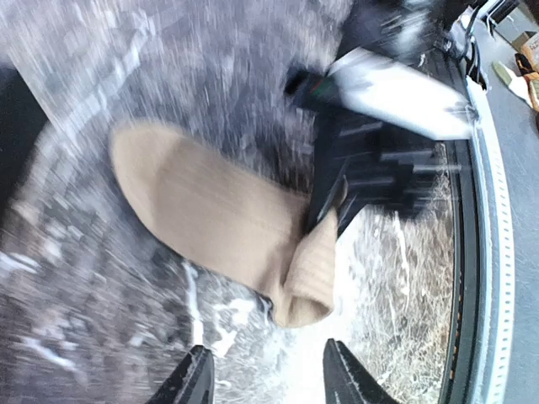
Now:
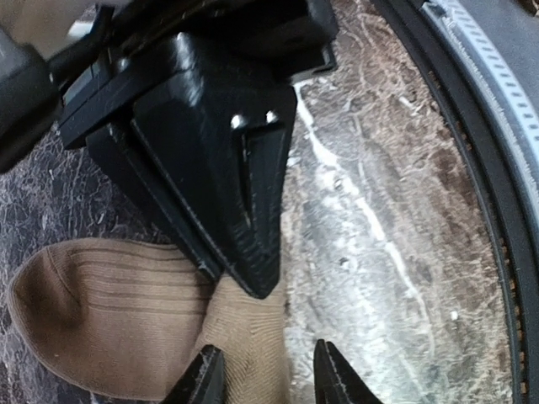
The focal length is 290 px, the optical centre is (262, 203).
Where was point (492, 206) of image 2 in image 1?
[460, 243]
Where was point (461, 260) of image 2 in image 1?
[434, 263]
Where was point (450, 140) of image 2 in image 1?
[449, 195]
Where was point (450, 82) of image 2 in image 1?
[462, 162]
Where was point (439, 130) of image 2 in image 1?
[445, 186]
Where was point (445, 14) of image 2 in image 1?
[477, 117]
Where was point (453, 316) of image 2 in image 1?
[422, 293]
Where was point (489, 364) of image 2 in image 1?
[435, 338]
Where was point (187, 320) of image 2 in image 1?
[288, 225]
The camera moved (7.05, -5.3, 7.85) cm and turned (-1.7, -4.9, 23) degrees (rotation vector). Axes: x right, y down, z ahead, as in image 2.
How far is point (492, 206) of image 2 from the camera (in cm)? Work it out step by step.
Same point in image 1: (460, 243)
Lens distortion: too large to triangulate
Depth by eye ≈ 14.4 cm
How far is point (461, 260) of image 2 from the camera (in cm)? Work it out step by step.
Same point in image 1: (434, 263)
Lens distortion: too large to triangulate
Depth by eye ≈ 13.3 cm
